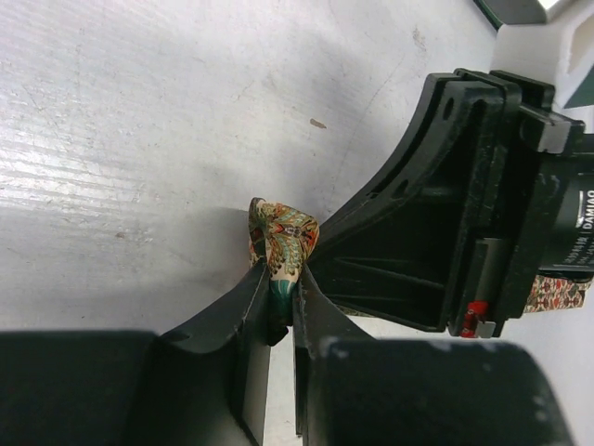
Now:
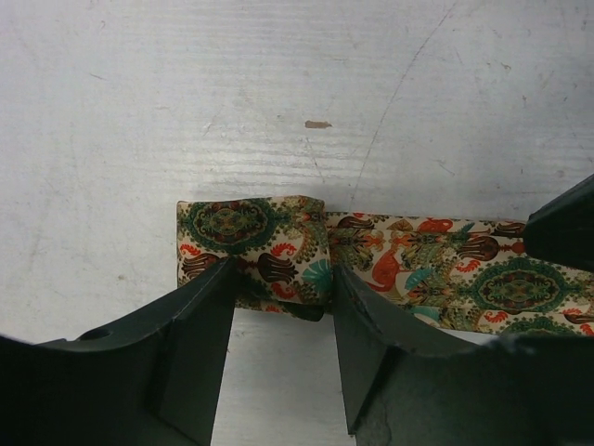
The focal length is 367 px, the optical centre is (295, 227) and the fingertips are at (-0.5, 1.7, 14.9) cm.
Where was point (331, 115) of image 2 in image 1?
[326, 120]
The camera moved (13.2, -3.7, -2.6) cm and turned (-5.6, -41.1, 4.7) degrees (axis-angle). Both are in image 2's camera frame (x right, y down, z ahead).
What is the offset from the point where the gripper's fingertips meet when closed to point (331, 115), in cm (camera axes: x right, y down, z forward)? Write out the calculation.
In image 1: (326, 120)
Lens distortion: small
With the camera's turn undone = (326, 120) rotated by (5.6, 41.1, -4.7) degrees = (666, 4)
Disparity in x = 666 - 331 = 335 px
Pixels from centre = 666 - 295 = 371 px
Depth = (focal length · move right - pixels from centre · move ahead) / disparity = (367 · 13.2 - 371 · (-2.6)) / 335 = (4844.4 - (-964.6)) / 335 = 5809 / 335 = 17.3 cm
Right of the camera = (x - centre x) · depth / focal length = (331 - 295) · 17.3 / 367 = 1.7 cm
Down from the camera = (y - centre y) · depth / focal length = (115 - 227) · 17.3 / 367 = -5.3 cm
From the fingertips = (right, down, depth) - fingertips = (1.7, -5.3, 17.3) - (-0.5, 1.7, 14.9) = (2.2, -7.0, 2.4) cm
Would closing now pinch that exact spot? no
